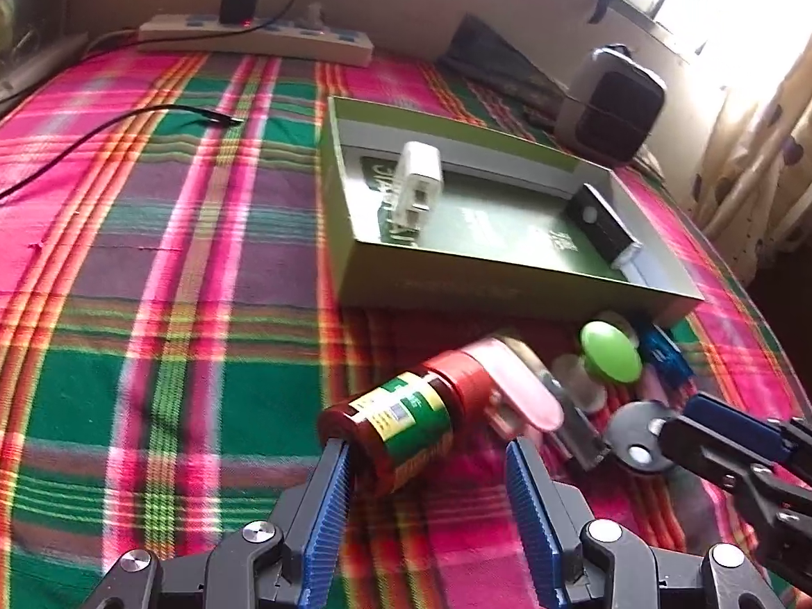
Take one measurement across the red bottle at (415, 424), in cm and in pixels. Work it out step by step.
Actual size ≈ 2.8 cm
Edges: (387, 382), (437, 457)
Size in pixels = √((437 - 387)² + (457 - 382)²) = 90 px
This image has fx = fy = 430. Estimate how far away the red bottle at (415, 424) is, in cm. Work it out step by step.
Depth = focal length × actual size / size in pixels = 430 × 2.8 / 90 = 13.4 cm
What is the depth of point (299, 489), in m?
0.092
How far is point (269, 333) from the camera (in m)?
0.159
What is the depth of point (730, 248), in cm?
59.1
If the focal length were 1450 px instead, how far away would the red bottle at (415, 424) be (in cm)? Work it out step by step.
Depth = focal length × actual size / size in pixels = 1450 × 2.8 / 90 = 45.1 cm
